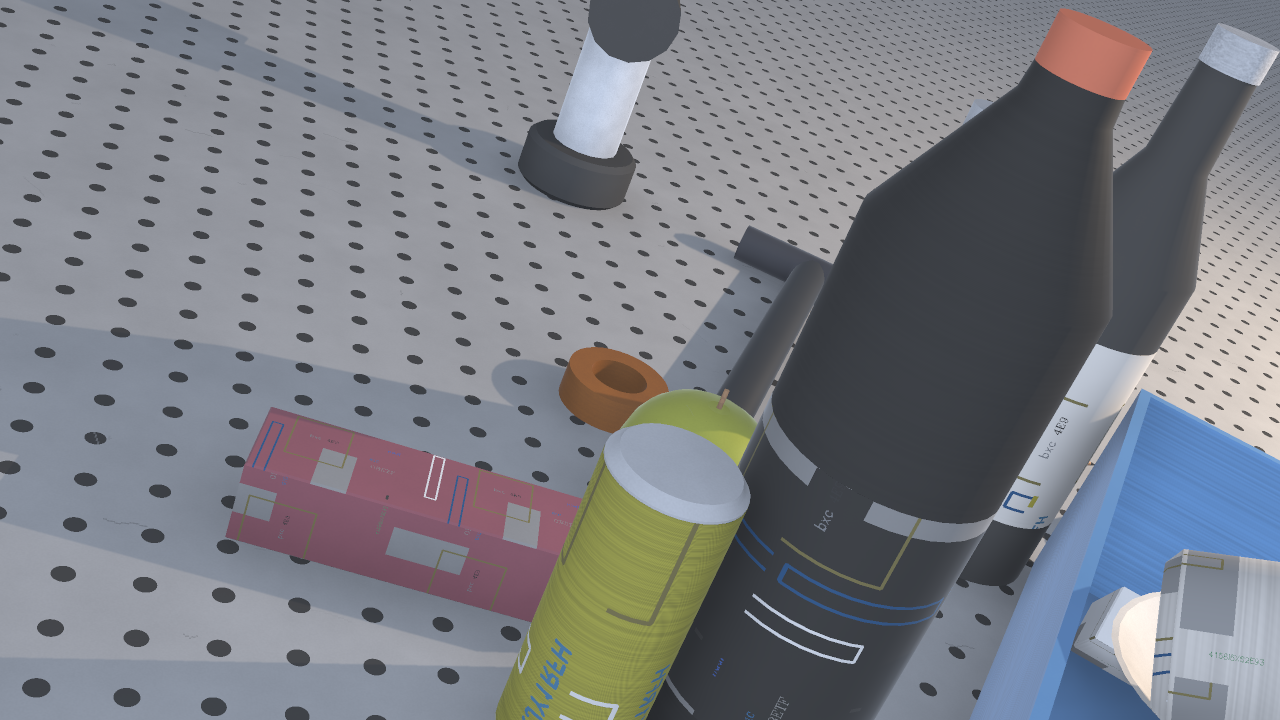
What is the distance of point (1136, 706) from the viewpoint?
67.9 cm

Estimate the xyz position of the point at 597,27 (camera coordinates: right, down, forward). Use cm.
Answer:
(-2.9, -22.3, 92.1)

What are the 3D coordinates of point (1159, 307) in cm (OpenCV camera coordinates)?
(24.8, -2.5, 65.5)

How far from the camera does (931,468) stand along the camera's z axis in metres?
0.436

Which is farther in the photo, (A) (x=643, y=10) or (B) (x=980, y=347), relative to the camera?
(A) (x=643, y=10)

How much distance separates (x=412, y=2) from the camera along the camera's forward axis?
125.8cm

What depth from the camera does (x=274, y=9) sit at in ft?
3.646

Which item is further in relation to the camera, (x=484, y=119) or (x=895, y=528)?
(x=484, y=119)

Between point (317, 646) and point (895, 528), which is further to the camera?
point (317, 646)

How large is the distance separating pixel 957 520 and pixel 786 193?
0.745 m

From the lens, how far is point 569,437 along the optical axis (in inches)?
28.08

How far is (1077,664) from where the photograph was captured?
2.274 ft

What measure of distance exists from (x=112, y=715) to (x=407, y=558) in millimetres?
134

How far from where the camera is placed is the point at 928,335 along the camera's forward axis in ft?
1.374

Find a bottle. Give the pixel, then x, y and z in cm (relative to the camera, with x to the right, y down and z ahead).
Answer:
[916, 396], at (8.6, 1.1, 42.7)

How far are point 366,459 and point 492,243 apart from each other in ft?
1.094

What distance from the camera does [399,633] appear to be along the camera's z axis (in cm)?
54.4

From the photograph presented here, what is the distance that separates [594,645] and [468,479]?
134 mm
